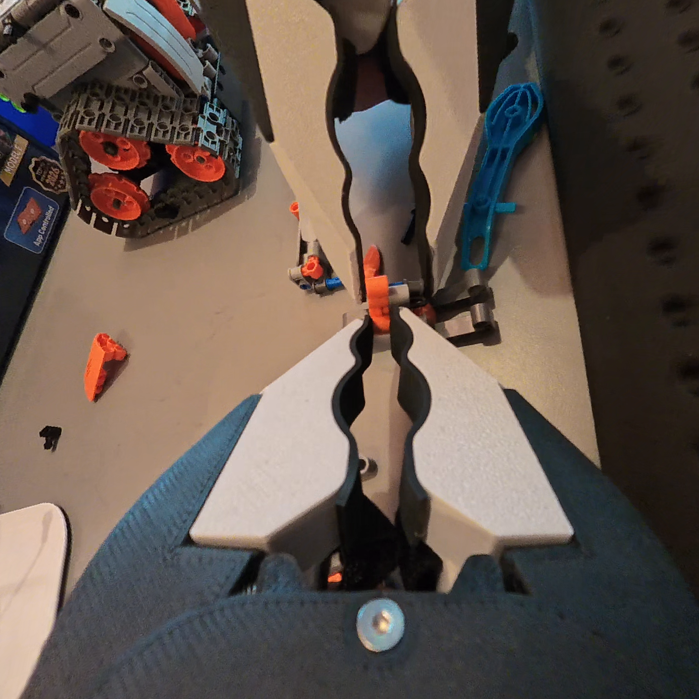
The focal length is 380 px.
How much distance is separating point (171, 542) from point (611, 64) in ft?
0.708

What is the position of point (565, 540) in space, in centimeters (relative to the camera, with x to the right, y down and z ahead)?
(3.6, 3.1, 5.9)

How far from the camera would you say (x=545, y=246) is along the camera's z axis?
15.8 centimetres

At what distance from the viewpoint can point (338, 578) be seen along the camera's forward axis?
0.488ft

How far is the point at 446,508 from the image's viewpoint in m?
0.065

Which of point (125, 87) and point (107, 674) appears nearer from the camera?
point (107, 674)

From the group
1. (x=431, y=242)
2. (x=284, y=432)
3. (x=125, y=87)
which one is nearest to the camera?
(x=284, y=432)

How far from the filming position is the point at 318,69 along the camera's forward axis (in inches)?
4.86

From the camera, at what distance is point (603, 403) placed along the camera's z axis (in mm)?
120

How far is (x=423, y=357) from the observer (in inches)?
4.17

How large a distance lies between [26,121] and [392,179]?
1.417 ft

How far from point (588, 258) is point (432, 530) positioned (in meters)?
0.118

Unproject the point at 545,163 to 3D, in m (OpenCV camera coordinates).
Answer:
(0.091, -0.085, 0.170)

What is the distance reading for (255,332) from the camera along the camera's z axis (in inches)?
8.79

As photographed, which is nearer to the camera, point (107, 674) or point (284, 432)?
point (107, 674)

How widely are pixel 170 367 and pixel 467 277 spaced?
0.610 ft

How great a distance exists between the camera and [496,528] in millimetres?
61

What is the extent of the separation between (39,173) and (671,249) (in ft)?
1.544

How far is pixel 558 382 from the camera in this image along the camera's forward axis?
13.8 cm

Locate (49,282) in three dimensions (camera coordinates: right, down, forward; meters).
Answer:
(-0.258, -0.057, 0.361)

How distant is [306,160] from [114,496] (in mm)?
216

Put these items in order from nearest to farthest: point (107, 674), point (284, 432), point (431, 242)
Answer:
1. point (107, 674)
2. point (284, 432)
3. point (431, 242)

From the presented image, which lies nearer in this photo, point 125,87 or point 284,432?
point 284,432
